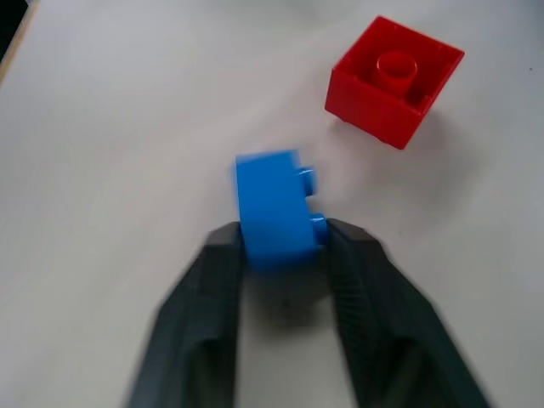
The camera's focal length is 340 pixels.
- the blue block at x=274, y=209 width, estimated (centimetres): 1.9
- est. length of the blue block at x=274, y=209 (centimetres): 3.4
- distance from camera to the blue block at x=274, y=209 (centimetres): 9.4
